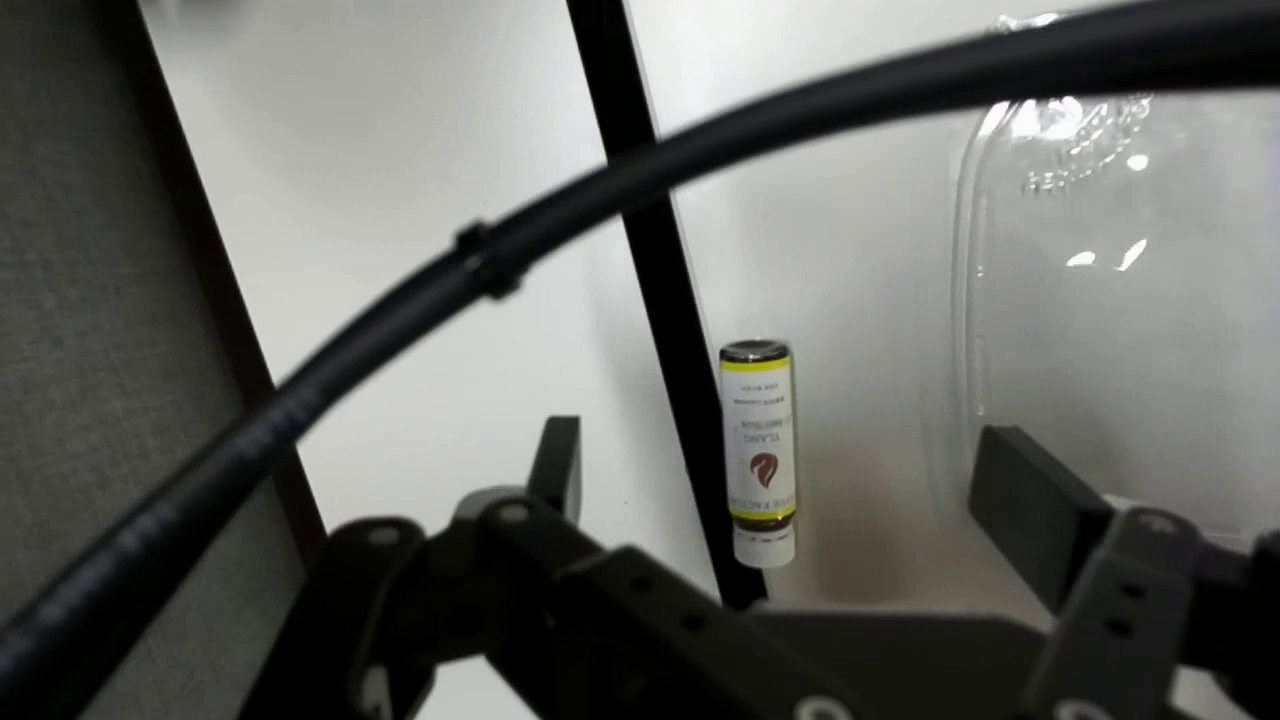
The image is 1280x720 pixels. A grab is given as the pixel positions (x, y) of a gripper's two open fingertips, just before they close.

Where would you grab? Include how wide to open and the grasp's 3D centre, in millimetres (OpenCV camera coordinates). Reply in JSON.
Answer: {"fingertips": [[696, 448], [824, 449]], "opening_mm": 46, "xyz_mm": [42, 31, 266]}

